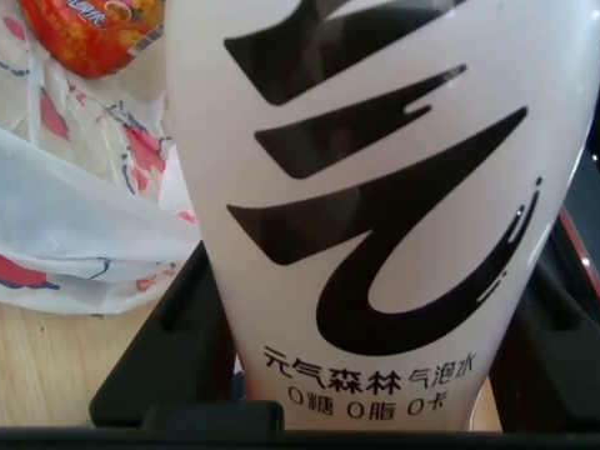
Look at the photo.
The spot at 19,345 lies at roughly 0.156 metres from the camera.
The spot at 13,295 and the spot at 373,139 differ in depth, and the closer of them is the spot at 373,139.
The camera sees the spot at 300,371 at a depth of 0.075 metres.
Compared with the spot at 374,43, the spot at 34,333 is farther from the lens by 0.116 metres.
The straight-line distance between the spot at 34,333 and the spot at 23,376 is 0.017 metres.
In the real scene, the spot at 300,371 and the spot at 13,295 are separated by 0.124 metres, point to point.
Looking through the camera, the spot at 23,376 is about 0.152 metres away.
